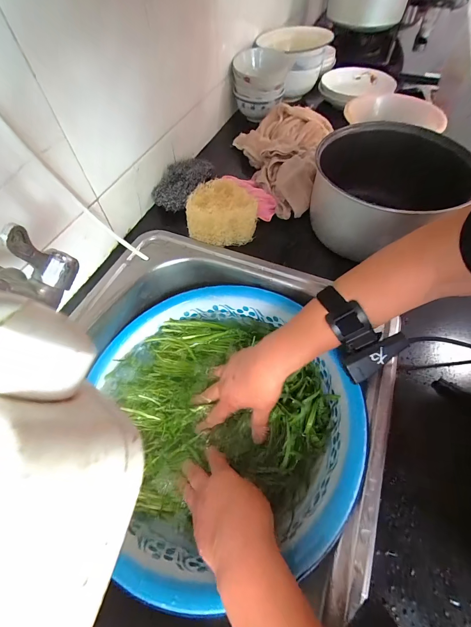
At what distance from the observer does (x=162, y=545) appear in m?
0.301

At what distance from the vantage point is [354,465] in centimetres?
27.4

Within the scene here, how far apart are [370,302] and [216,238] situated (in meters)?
0.241

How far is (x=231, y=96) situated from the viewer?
60.2 cm

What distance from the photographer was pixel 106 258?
0.426 meters

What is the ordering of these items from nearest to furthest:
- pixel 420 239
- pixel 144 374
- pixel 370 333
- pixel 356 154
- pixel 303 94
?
pixel 420 239, pixel 370 333, pixel 144 374, pixel 356 154, pixel 303 94

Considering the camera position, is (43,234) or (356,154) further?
(356,154)

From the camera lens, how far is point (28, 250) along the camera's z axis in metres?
0.199

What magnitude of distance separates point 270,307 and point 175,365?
174mm

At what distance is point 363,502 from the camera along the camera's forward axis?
254 mm

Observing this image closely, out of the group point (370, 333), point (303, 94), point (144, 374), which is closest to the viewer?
point (370, 333)

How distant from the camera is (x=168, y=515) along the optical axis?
12.70 inches

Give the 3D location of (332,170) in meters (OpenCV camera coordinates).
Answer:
(0.174, -0.256, 0.489)

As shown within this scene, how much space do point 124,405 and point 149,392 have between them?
36 millimetres

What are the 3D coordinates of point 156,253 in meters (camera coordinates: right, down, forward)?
(-0.124, -0.095, 0.433)

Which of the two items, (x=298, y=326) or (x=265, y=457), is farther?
(x=265, y=457)

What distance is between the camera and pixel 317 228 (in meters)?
0.417

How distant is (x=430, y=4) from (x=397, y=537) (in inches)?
72.83

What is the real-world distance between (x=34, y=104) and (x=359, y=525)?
0.501m

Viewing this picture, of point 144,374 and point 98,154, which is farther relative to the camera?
point 98,154

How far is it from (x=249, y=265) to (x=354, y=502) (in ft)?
1.000

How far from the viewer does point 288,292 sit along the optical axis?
1.323 ft

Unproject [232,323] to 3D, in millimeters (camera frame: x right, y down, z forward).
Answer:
(-6, 17, 457)
